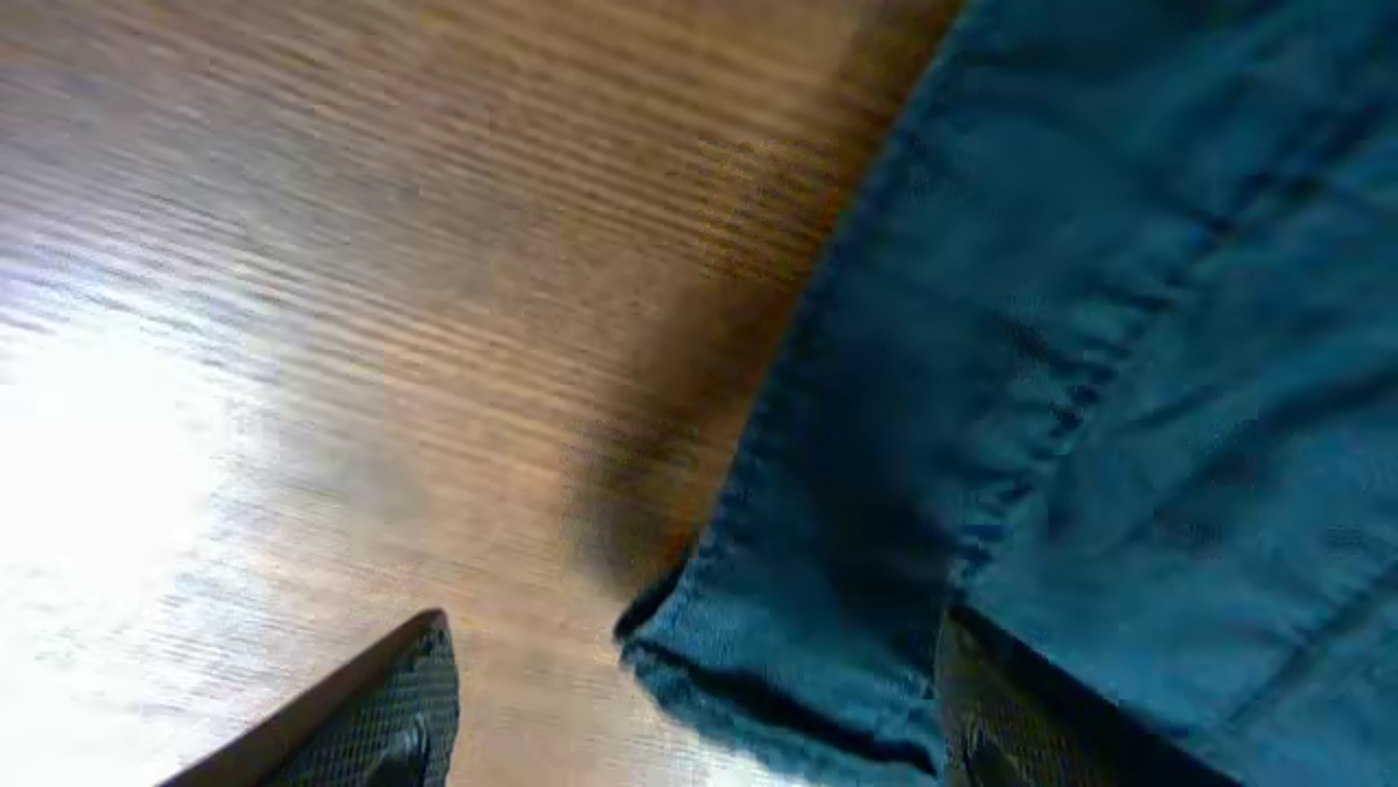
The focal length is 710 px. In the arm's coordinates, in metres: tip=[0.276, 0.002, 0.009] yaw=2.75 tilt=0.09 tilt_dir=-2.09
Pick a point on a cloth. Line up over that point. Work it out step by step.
Cloth: at (1071, 440)
Spot straight below the gripper: (694, 568)
Gap right in the picture ≈ 0.057 m
Gap up in the picture ≈ 0.022 m
Picture right, in the arm's axes = (cos(yaw), sin(yaw)) = (cos(2.75), sin(2.75)) = (-0.924, 0.382)
Picture up, in the arm's axes = (-sin(yaw), cos(yaw)) = (-0.382, -0.924)
Move = gap right × picture right + gap up × picture up = 0.057 × (-0.924, 0.382) + 0.022 × (-0.382, -0.924) = (-0.061, 0.001) m
Target = tip + move = (0.276, 0.002) + (-0.061, 0.001) = (0.215, 0.003) m
Distance to move = √((-0.061)² + 0.001²) = 0.061 m
Lined up to begin with (within 0.02 m)? 0.061 ≥ 0.02, so no
